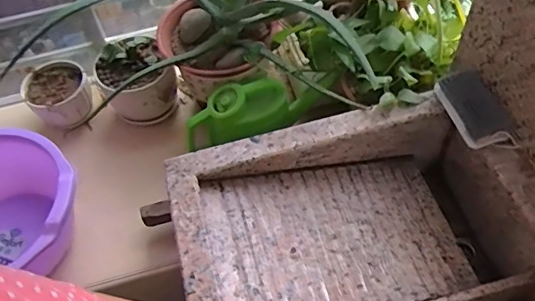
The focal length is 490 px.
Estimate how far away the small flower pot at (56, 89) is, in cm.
113.1
